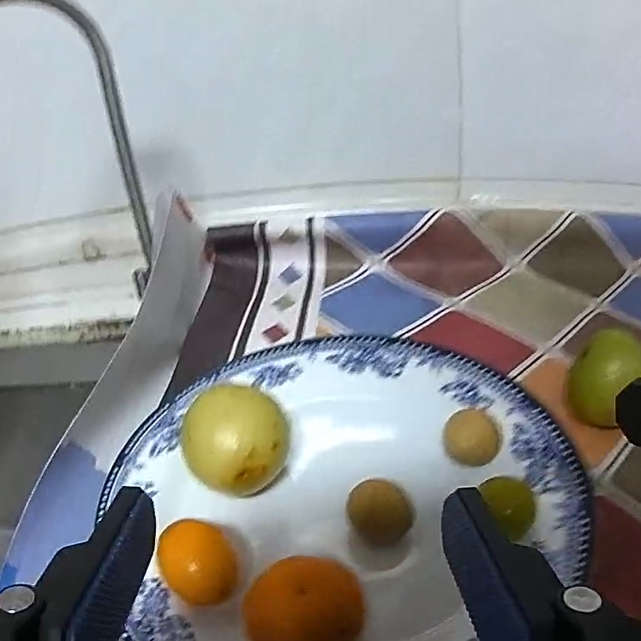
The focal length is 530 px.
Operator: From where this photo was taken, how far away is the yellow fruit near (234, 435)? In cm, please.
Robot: 21 cm.
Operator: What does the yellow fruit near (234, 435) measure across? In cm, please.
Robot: 5 cm.
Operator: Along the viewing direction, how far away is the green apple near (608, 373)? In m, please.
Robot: 0.22 m.
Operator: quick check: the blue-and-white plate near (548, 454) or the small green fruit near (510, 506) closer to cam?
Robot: The small green fruit.
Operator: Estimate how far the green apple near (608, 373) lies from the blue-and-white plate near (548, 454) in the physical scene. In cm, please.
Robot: 5 cm.
